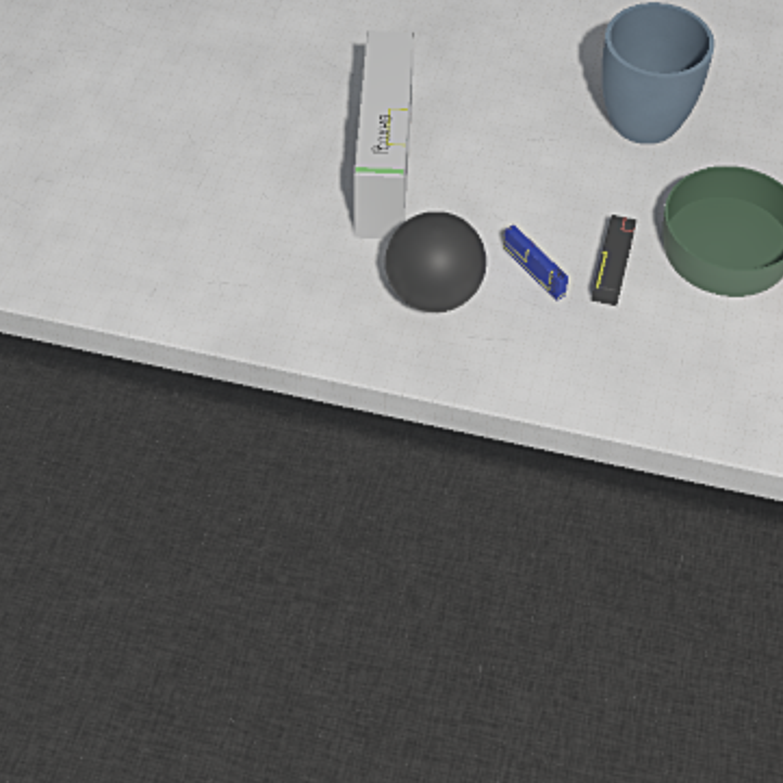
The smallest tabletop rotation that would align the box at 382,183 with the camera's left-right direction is 87°.
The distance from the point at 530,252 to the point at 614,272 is 5.8 cm.
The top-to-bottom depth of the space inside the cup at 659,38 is 7.6 cm.
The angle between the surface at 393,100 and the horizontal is 0°.
